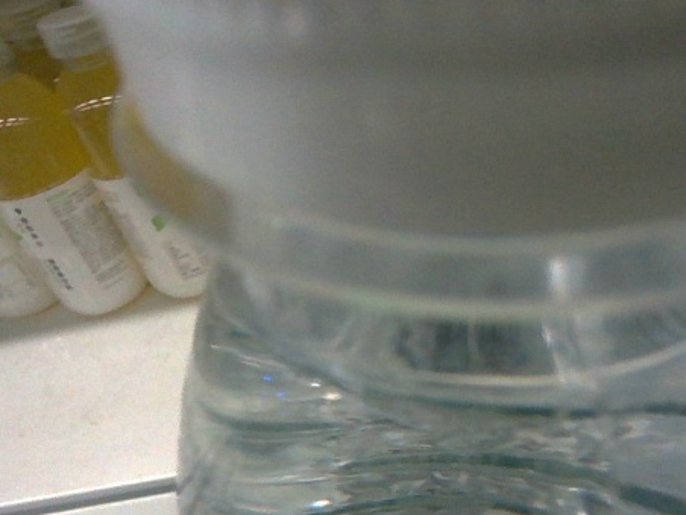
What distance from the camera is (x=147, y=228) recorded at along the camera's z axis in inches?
15.36

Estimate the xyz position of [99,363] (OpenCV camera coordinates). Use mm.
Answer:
(-161, 71, 408)

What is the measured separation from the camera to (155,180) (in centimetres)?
31.9

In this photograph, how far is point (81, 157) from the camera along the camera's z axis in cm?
38.7

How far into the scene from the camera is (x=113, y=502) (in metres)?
0.317

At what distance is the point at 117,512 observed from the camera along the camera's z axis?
31.9 cm

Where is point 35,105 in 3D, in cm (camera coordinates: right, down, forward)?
(-17.8, -8.7, 37.2)

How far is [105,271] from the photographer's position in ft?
1.381

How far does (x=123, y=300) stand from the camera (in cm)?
43.9

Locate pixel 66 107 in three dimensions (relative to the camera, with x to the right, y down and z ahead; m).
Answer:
(-0.157, -0.085, 0.363)

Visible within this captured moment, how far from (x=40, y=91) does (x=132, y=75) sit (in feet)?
0.319

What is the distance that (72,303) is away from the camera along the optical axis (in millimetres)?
427

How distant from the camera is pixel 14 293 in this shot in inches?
17.53

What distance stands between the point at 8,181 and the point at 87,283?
79mm

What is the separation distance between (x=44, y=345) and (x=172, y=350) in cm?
10.2
